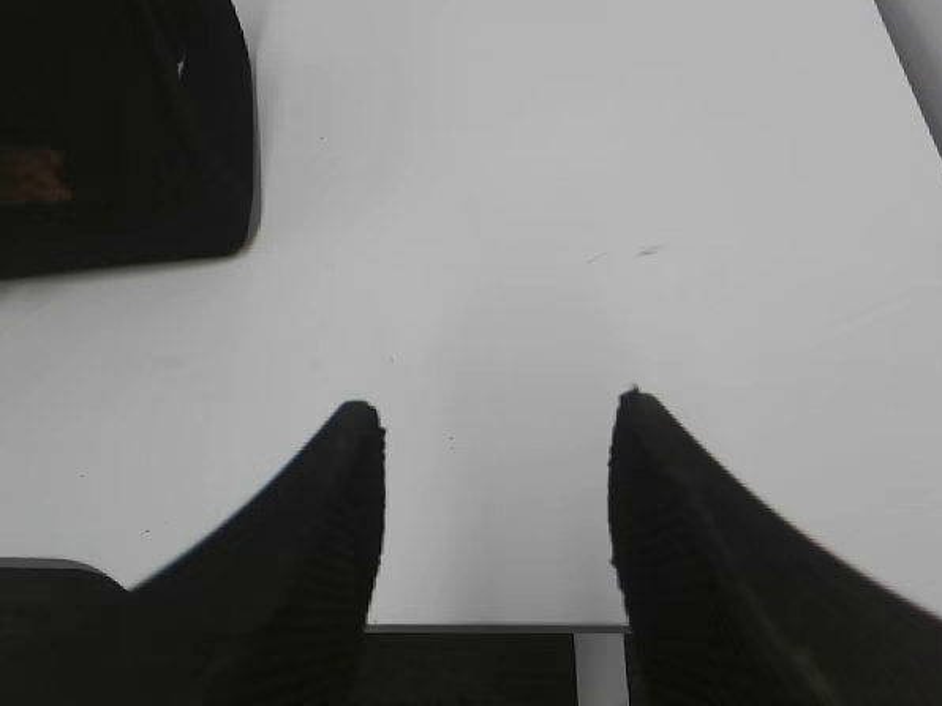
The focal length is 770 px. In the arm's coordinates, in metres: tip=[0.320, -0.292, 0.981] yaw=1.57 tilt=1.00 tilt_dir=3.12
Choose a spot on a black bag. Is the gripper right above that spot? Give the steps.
Black bag: pixel (128, 125)
Where the gripper would land: (479, 667)
Error right in the picture: about -0.145 m
Error up in the picture: about 0.194 m
Picture right, in the arm's axes = (cos(yaw), sin(yaw)) = (cos(1.57), sin(1.57)) = (0.001, 1.000)
Picture up, in the arm's axes = (-sin(yaw), cos(yaw)) = (-1.000, 0.001)
Move = error right * picture right + error up * picture up = -0.145 * (0.001, 1.000) + 0.194 * (-1.000, 0.001) = (-0.194, -0.145) m
New position = tip + move = (0.320, -0.292) + (-0.194, -0.145) = (0.126, -0.437) m
Length of the move = sqrt((-0.194)^2 + (-0.145)^2) = 0.242 m
Lined up (within 0.02 m)? 0.242 >= 0.02, so no
